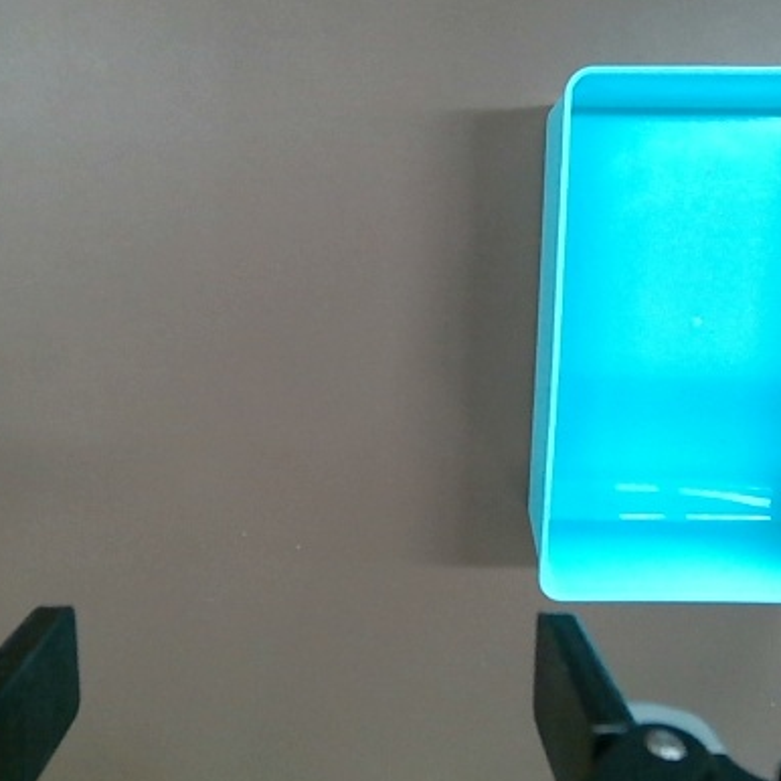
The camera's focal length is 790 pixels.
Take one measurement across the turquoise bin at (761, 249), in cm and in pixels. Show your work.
Physical size ≈ 32.1 cm
Edge pixels: (752, 601), (778, 69)
Size in pixels = sqrt((778 - 752)^2 + (601 - 69)^2) = 533 px
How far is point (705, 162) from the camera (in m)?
0.531
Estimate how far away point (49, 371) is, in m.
0.576
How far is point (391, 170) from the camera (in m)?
0.540
